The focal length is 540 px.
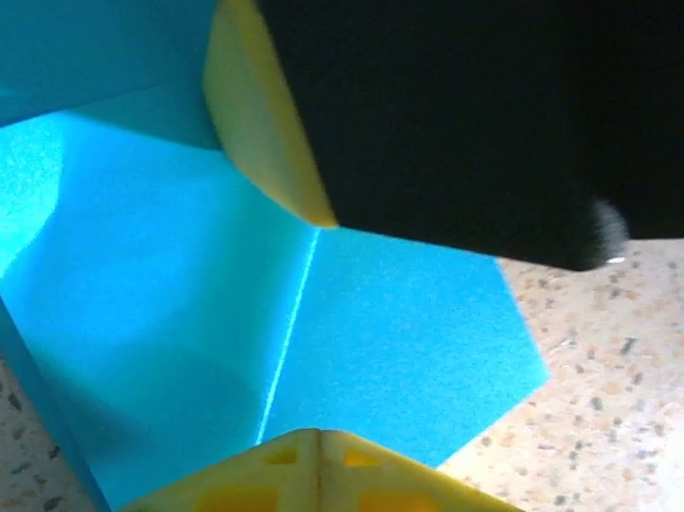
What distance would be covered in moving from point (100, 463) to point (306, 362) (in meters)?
0.04

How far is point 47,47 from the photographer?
0.09 m

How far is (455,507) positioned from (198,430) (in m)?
0.05

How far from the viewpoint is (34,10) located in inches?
3.56

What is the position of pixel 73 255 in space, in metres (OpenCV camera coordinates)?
(-0.047, 0.000, 0.090)

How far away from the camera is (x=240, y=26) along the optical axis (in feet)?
0.22

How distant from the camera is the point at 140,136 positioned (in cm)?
9.6

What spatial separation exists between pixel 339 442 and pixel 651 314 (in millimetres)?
105

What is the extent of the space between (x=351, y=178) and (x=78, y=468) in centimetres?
6.9

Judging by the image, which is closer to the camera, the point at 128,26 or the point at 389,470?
the point at 389,470

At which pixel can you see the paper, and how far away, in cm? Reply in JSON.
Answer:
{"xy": [177, 310], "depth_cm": 9.7}

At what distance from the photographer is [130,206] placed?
95mm

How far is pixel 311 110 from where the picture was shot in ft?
0.22

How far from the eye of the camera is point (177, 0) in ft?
0.33

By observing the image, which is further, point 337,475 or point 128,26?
point 128,26

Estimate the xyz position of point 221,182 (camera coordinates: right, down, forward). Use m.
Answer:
(-0.023, -0.014, 0.101)

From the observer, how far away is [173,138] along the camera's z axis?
9.8 centimetres

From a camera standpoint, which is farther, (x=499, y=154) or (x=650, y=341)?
(x=650, y=341)
